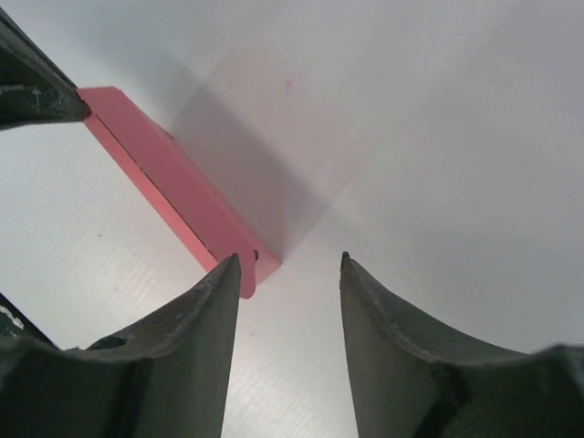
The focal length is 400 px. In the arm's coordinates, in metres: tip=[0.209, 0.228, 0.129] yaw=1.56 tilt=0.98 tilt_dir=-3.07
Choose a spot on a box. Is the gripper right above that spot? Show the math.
Box: pixel (177, 196)
Where the gripper would land: (312, 258)
Offset right in the picture ≈ -0.065 m
Offset up in the picture ≈ 0.033 m
Picture right, in the arm's axes = (cos(yaw), sin(yaw)) = (cos(1.56), sin(1.56)) = (0.011, 1.000)
Picture up, in the arm's axes = (-sin(yaw), cos(yaw)) = (-1.000, 0.011)
Move = offset right * picture right + offset up * picture up = -0.065 * (0.011, 1.000) + 0.033 * (-1.000, 0.011) = (-0.034, -0.065) m
Target = tip + move = (0.209, 0.228) + (-0.034, -0.065) = (0.175, 0.163) m
Distance to move = sqrt((-0.034)^2 + (-0.065)^2) = 0.073 m
Lined up (within 0.02 m)? 0.073 >= 0.02, so no
